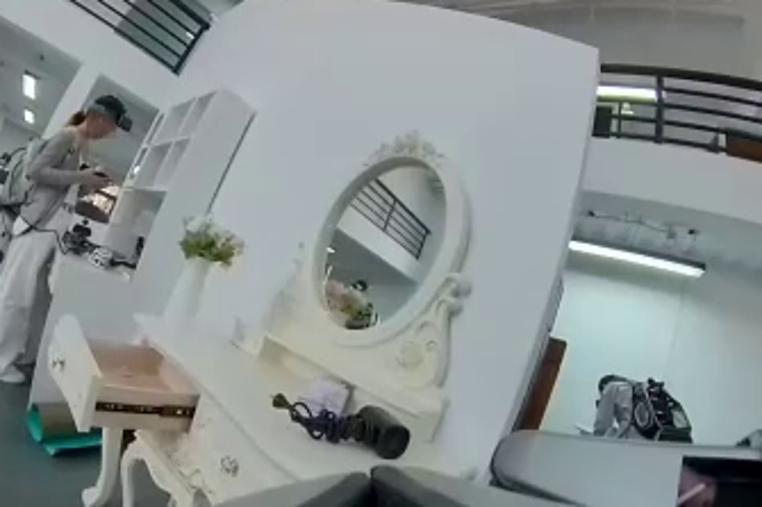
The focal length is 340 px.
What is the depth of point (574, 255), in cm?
311.9
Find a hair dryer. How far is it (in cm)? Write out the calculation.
Pixel: (374, 435)
Edges: (274, 404), (408, 440)
Size in the image = sqrt((408 - 274)**2 + (440 - 404)**2) = 139 px
Actual size ~ 25.3 cm
Distance from the camera = focal length * actual size / size in the image = 340 * 25.3 / 139 = 61.9 cm
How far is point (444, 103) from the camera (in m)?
1.065
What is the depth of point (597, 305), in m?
2.901
